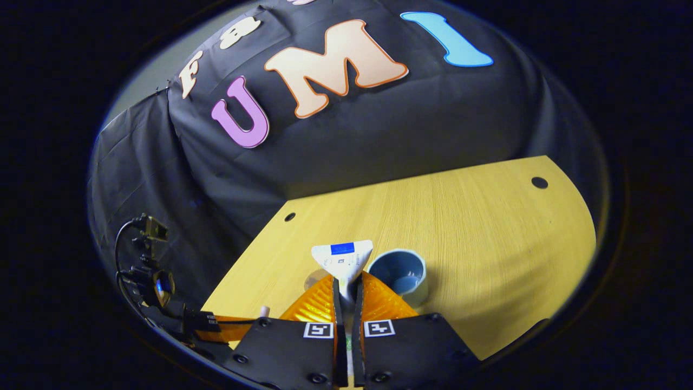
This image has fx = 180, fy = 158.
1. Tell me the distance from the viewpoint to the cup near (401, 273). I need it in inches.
Roughly 9.4in.
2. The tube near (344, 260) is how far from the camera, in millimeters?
Roughly 127mm.
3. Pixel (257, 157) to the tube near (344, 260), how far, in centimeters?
Roughly 66.8cm.
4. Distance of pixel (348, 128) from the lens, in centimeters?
Roughly 47.3cm.
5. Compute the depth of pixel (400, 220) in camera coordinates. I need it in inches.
Roughly 15.5in.
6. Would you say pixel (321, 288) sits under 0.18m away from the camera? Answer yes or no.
Yes.
